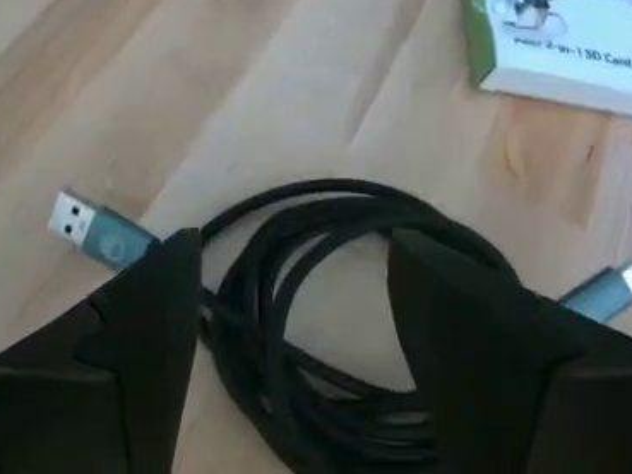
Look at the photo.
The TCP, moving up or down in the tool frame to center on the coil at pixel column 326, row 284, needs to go 40 mm down.
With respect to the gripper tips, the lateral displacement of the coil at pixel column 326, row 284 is 12 mm right.
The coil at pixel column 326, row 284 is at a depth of 173 mm.
